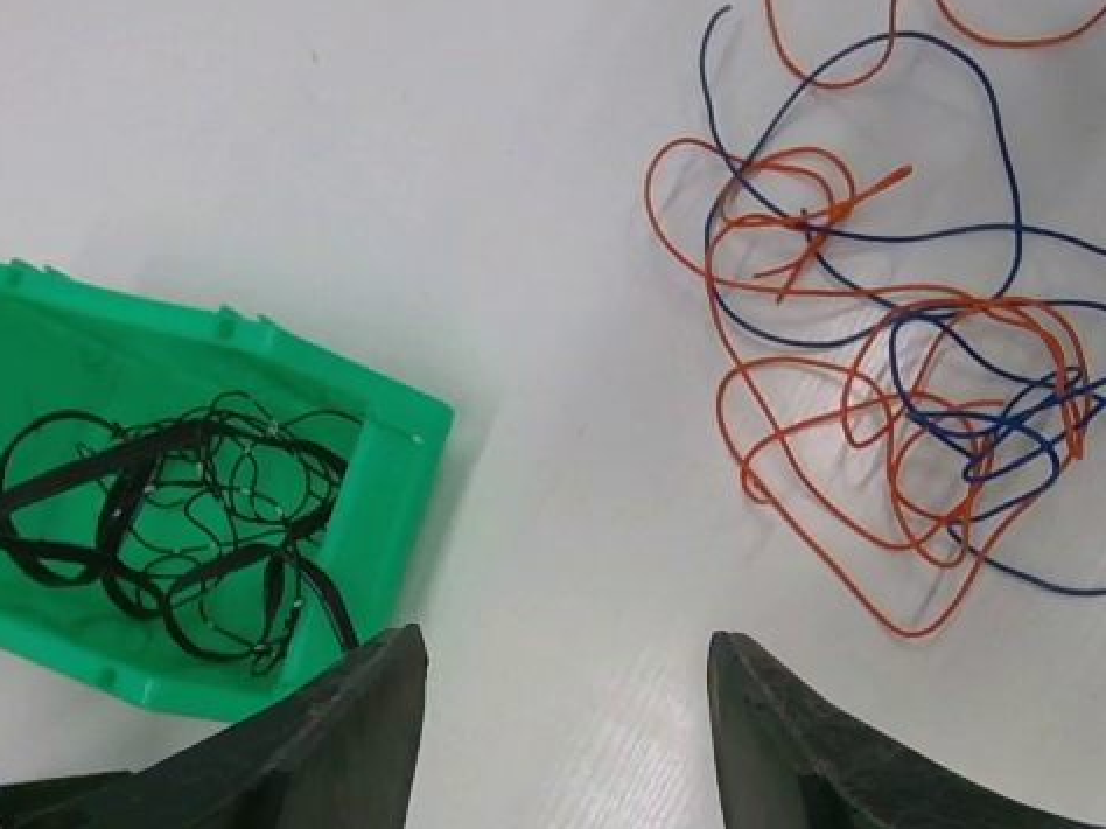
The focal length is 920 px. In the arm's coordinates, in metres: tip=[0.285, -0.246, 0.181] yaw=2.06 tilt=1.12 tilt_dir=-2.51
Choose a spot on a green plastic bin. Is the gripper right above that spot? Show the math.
Green plastic bin: pixel (19, 342)
Going straight down, the gripper lands at: (713, 694)
Offset right in the image: about -0.241 m
Offset up in the image: about 0.127 m
Image right, in the arm's axes = (cos(yaw), sin(yaw)) = (cos(2.06), sin(2.06)) = (-0.470, 0.883)
Image up, in the arm's axes = (-sin(yaw), cos(yaw)) = (-0.883, -0.470)
Move = offset right * image right + offset up * image up = -0.241 * (-0.470, 0.883) + 0.127 * (-0.883, -0.470) = (0.001, -0.272) m
New position = tip + move = (0.285, -0.246) + (0.001, -0.272) = (0.286, -0.518) m
Length of the move = sqrt(0.001^2 + (-0.272)^2) = 0.272 m
Lined up (within 0.02 m)? 0.272 >= 0.02, so no
